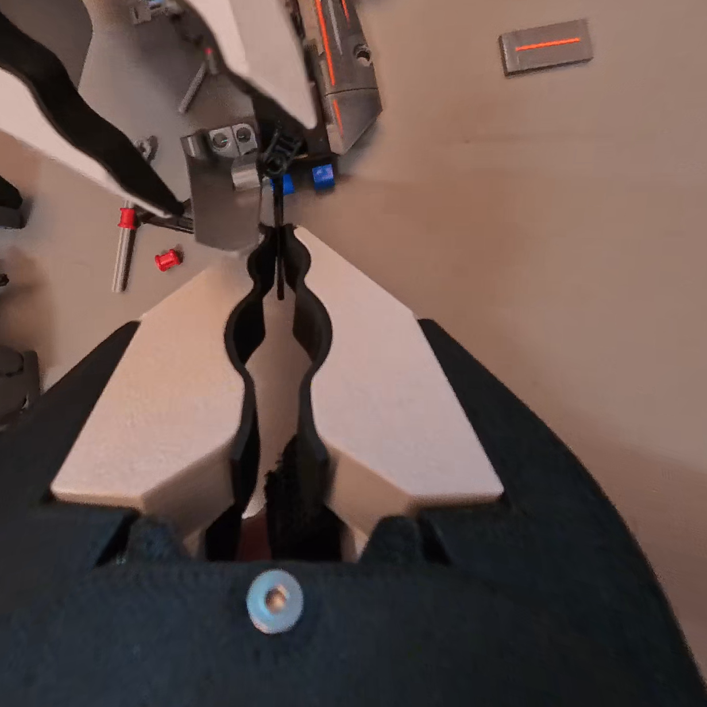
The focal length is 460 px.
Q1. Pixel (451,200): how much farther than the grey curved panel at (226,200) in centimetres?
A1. 6.8 cm.

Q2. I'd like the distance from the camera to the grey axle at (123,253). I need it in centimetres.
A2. 17.2 cm.

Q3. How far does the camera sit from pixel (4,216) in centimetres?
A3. 15.9 cm.

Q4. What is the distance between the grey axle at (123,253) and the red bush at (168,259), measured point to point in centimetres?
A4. 2.0 cm.

